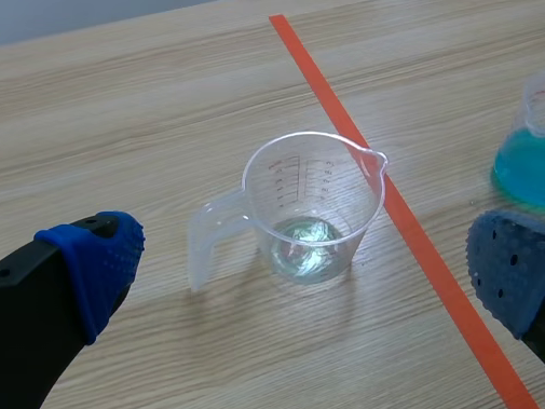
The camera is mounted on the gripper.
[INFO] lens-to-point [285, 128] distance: 43.0cm
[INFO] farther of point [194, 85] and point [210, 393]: point [194, 85]
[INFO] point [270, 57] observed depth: 49.7cm
